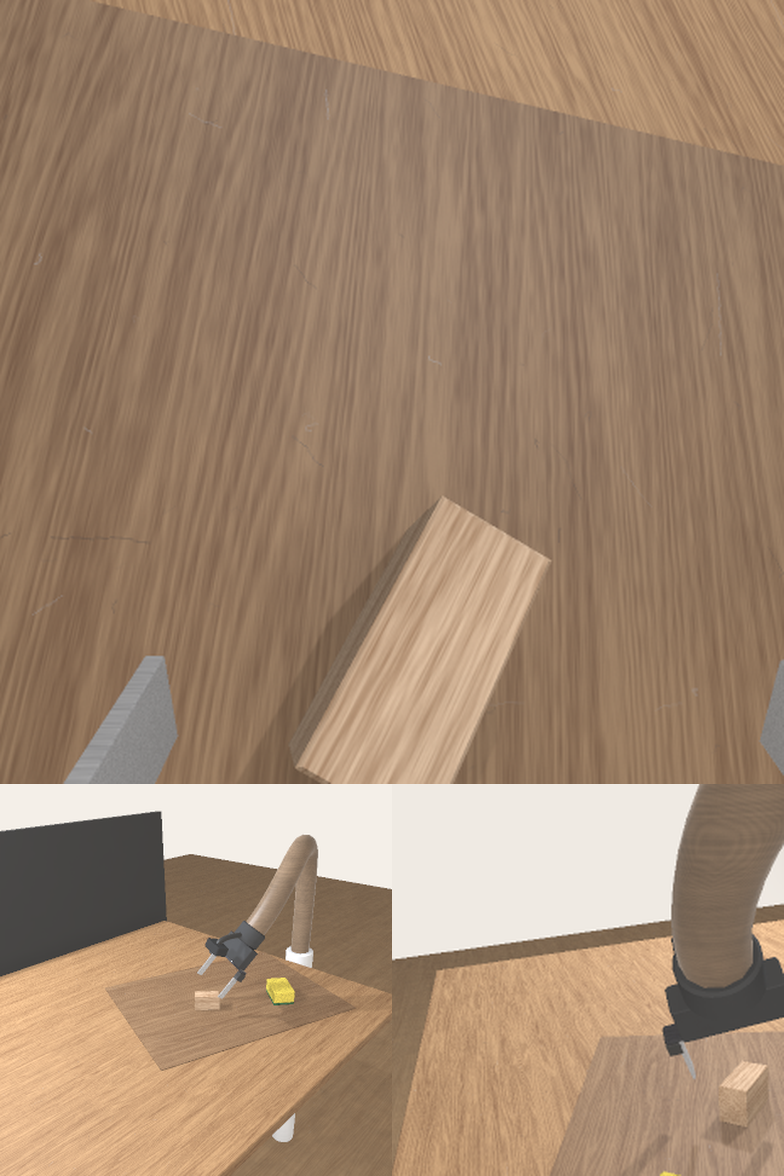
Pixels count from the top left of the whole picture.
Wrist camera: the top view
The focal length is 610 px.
Q1. how far is the block at (420, 668) in front of gripper along the direction its pointing
I need it in cm.
A1. The remaining forward travel before the fingers are even with the block at (420, 668) is 2.0 centimetres.

Q2. Which side of the fingers is the block at (420, 668) on, and how far over, in cm?
A2. The left/right gap between the gripper fingers and the block at (420, 668) measures 0.8 centimetres left.

